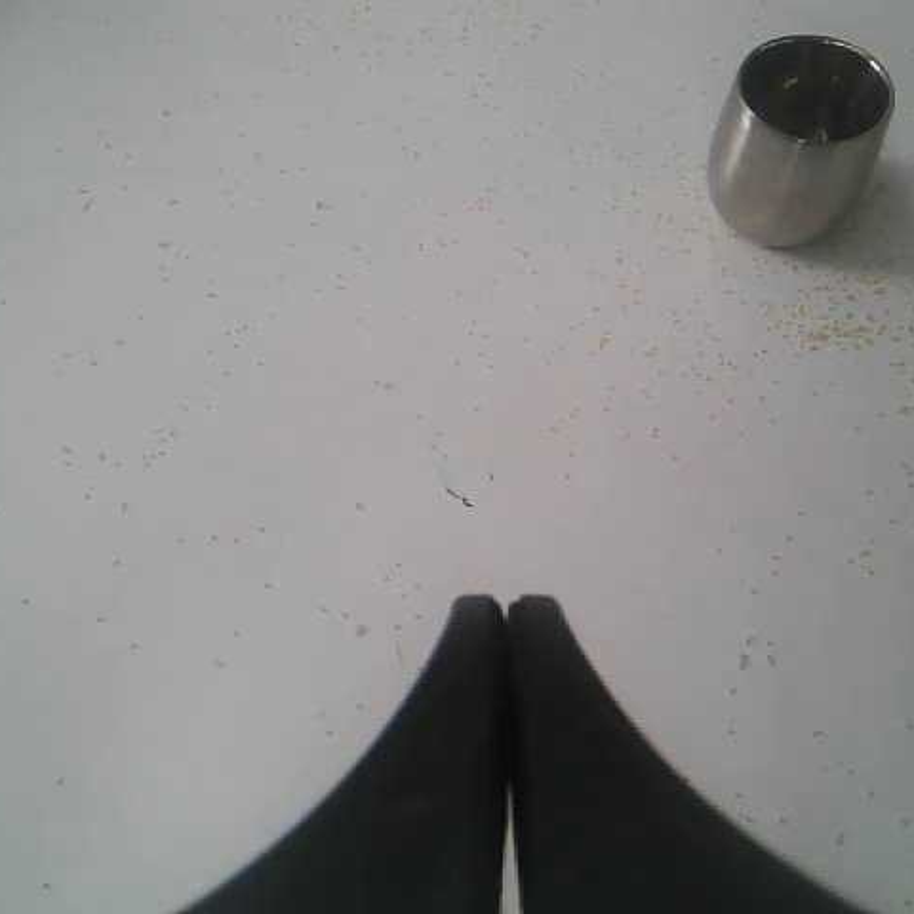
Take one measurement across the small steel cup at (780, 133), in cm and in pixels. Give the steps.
True size ≈ 6.9 cm
Edges: (722, 109), (870, 170)
Size in the image = √((870 − 722)² + (170 − 109)²) = 160 px
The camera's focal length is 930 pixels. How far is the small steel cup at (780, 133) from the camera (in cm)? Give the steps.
Distance from the camera = focal length × true size / size in the image = 930 × 6.9 / 160 = 40.1 cm
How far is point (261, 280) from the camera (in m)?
0.460
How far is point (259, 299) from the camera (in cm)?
45.5
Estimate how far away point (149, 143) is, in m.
0.507
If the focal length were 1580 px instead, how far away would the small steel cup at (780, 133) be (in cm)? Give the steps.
Distance from the camera = focal length × true size / size in the image = 1580 × 6.9 / 160 = 68.1 cm
